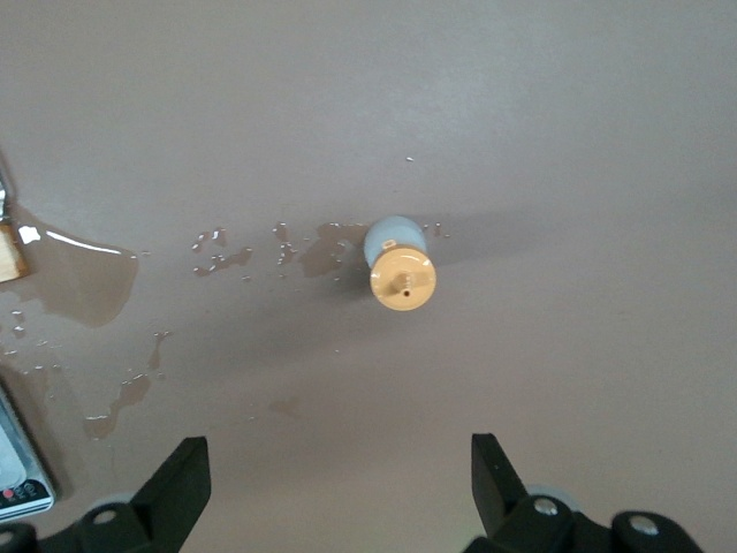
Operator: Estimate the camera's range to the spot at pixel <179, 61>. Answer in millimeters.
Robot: ~471 millimeters
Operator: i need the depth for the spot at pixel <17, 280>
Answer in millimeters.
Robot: ~528 millimeters
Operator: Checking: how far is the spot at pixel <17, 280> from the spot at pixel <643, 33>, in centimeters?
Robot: ~75.8 centimeters
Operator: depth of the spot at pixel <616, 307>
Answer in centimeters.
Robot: ~53.7 centimeters
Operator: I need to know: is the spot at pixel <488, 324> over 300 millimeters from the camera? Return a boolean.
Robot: true
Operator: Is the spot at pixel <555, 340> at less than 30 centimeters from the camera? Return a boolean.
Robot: false
